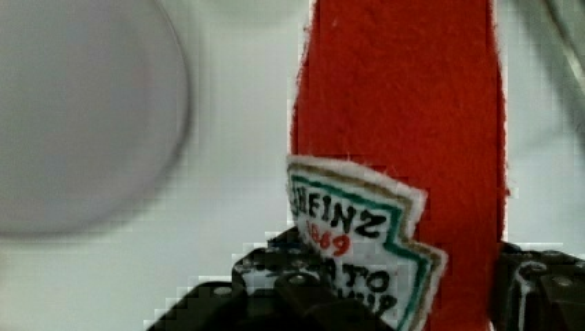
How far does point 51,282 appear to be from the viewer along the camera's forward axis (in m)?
0.331

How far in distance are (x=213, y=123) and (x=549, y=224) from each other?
272 millimetres

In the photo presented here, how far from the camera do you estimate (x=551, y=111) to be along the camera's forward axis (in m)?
0.340

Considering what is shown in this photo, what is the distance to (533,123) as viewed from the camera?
1.115 feet

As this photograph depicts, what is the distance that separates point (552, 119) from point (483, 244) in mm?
265

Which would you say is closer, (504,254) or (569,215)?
(504,254)

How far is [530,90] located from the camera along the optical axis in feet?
1.124

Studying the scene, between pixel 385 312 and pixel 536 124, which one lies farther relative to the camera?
pixel 536 124

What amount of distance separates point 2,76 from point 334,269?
0.994 feet

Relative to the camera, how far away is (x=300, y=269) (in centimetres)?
11.5

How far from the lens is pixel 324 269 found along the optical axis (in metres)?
0.119

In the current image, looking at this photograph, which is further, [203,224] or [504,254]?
[203,224]

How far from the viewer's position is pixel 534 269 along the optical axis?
0.125 meters

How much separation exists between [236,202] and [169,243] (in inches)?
2.40

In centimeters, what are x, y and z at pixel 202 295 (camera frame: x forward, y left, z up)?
(10.0, 2.3, -3.2)

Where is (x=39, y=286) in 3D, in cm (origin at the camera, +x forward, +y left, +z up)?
(33.2, 20.2, -9.8)

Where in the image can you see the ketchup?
(400, 104)

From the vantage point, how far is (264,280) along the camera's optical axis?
0.111m
